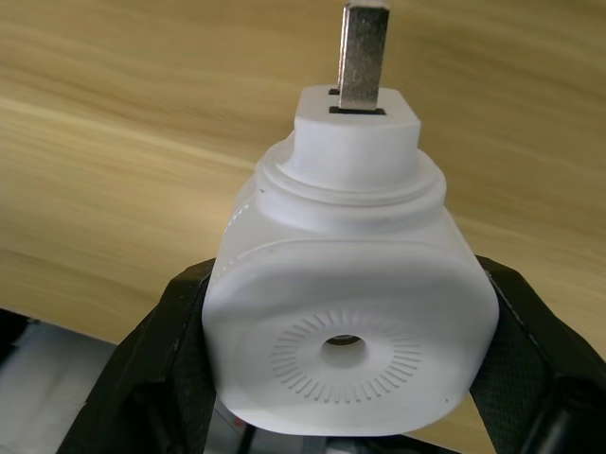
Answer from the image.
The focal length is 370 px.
<question>What distance is there between the spot at <330, 188> and the spot at <124, 88> (inches)?</question>
<answer>4.5 inches.</answer>
<question>Would the spot at <124, 88> be more than 13 inches from the camera in this shot? Answer yes or no.</question>
<answer>No.</answer>
<question>For the spot at <330, 188> and the spot at <39, 180>, which is farther from the camera?</question>
<answer>The spot at <39, 180>.</answer>
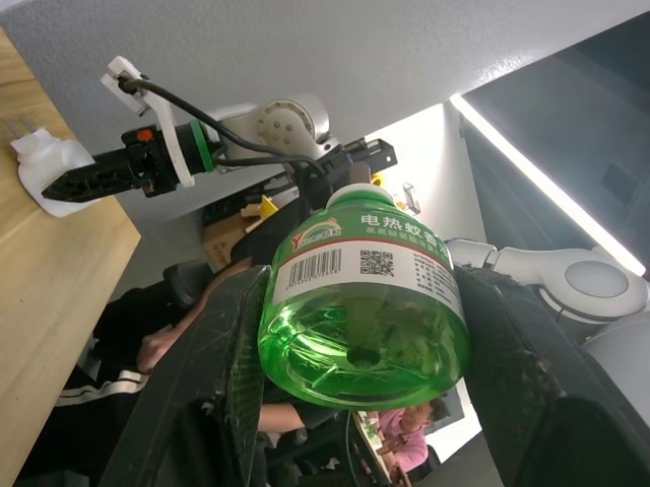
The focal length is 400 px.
<question>What distance is there between the spot at <200, 56> and the spot at <39, 407> (inches)?</question>
<answer>19.8 inches.</answer>
<question>Would the spot at <77, 222> be more than 36 inches from the camera in this shot? Answer yes or no.</question>
<answer>No.</answer>
<question>For the spot at <39, 407> and the spot at <185, 345>, which is farther from the camera?</question>
<answer>The spot at <39, 407>.</answer>
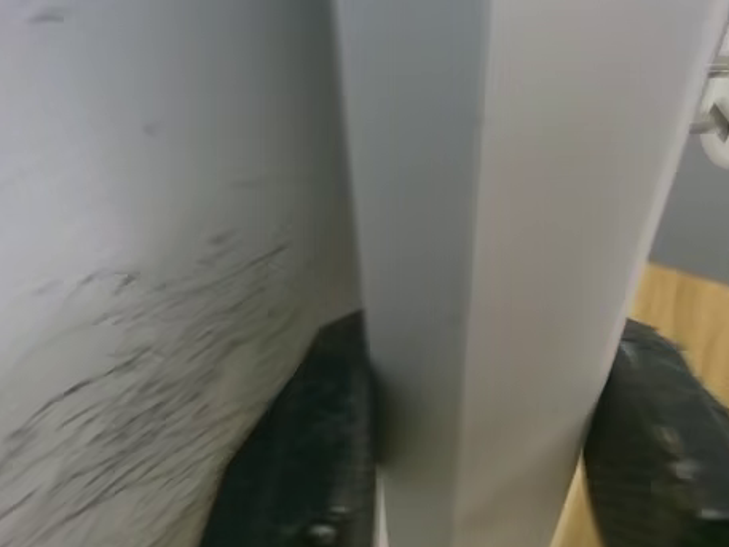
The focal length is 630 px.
<question>What distance is there between the spot at <16, 491> and the spot at <106, 270> (inches)?</question>
<answer>1.1 inches.</answer>
<question>Would the spot at <16, 491> be more than 2 inches from the camera in this shot? Answer yes or no.</question>
<answer>Yes.</answer>
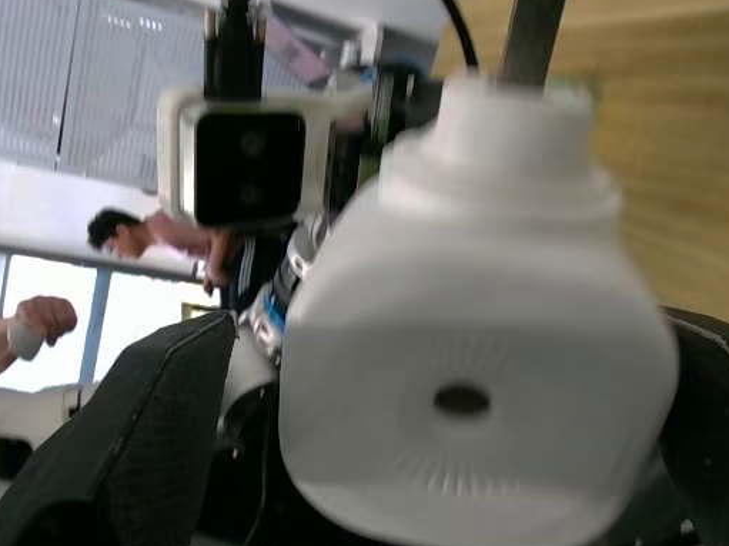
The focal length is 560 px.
<question>What distance is there between the spot at <380, 385> and the spot at <567, 168> (inches)?</question>
<answer>1.6 inches.</answer>
<question>Would the spot at <317, 277> be more than 2 inches from the camera in this shot? Answer yes or no.</question>
<answer>Yes.</answer>
